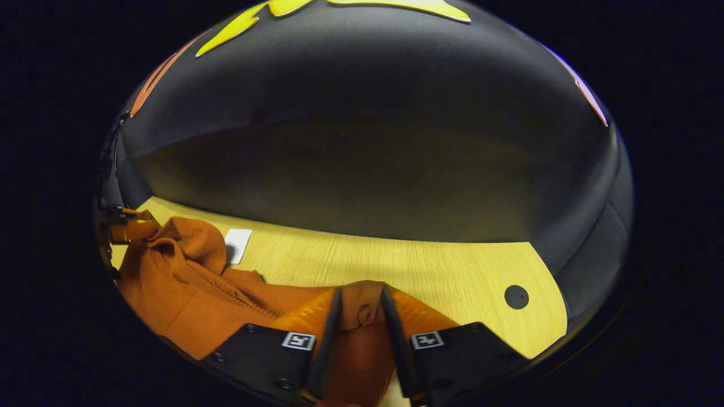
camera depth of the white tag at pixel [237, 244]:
9 in
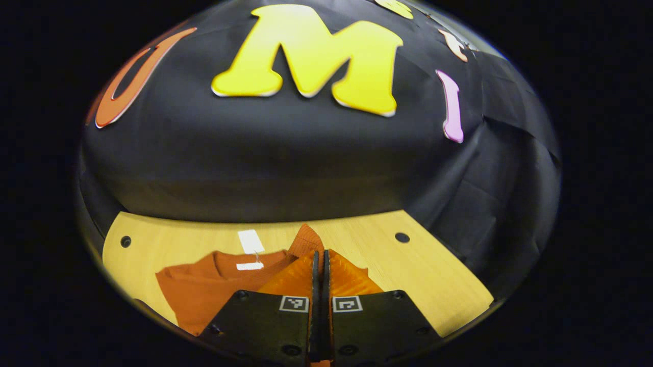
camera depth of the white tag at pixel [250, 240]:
13 in
